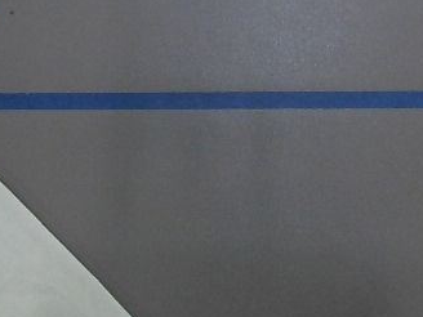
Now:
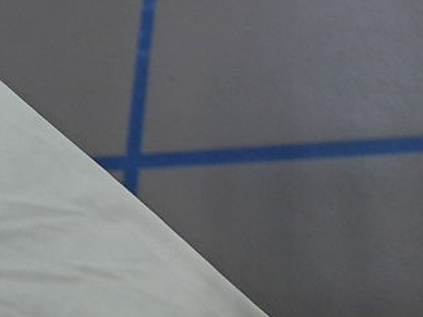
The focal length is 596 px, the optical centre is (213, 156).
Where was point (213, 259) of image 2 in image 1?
[38, 211]
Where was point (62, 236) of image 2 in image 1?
out of view
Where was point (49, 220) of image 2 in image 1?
out of view
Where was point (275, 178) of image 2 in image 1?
[112, 129]
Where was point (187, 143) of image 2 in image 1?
[22, 86]
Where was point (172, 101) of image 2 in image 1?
[10, 38]
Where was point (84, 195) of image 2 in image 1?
out of view
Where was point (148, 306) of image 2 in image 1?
out of view
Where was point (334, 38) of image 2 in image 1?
out of view
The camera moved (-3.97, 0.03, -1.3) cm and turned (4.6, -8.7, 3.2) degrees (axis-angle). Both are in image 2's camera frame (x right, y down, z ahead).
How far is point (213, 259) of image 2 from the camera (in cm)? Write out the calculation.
Same point in image 1: (38, 211)
Lens distortion: small
Without the rotation = (38, 211) rotated by (-4.6, 8.7, -3.2) degrees = (136, 264)
Shift in x = 136 - 213 = -77 px
Pixels from centre = 136 - 213 = -77 px
Depth = (focal length * move right - pixels from centre * move ahead) / shift = (596 * (-3.97) - (-77) * (-1.3)) / (-77) = (-2366.12 - 100.1) / (-77) = -2466.22 / (-77) = 32.0 cm
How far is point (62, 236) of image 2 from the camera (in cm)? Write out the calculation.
Same point in image 1: out of view, so can't triangulate
Depth by eye: about 35.0 cm
